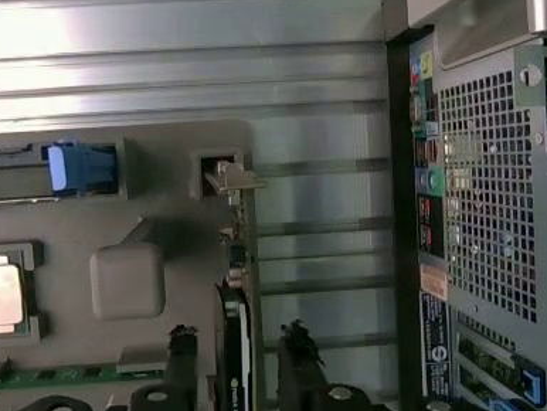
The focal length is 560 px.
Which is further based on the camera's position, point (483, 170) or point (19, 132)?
point (19, 132)

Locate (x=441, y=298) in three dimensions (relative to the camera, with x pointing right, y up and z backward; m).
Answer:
(0.099, -0.055, -0.345)

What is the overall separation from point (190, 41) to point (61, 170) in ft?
0.62

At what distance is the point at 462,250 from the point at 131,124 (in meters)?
0.22

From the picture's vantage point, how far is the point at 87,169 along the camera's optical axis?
9.49 inches

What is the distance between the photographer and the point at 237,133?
36.5cm

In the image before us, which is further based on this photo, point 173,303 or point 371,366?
point 371,366

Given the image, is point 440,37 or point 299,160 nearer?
point 440,37

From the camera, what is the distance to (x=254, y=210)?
1.204ft

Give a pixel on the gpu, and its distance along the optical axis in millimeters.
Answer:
[238, 391], 300 millimeters

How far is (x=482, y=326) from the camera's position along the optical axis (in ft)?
1.05

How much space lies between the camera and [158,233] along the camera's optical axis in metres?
0.36

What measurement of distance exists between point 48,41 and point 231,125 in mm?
133

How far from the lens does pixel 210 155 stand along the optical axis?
1.059 feet

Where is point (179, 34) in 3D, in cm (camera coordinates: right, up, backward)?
(-6.2, 11.3, -36.0)

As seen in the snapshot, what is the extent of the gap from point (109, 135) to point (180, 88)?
6.6 cm

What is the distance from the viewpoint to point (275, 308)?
38.2 centimetres

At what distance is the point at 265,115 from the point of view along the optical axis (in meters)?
0.37
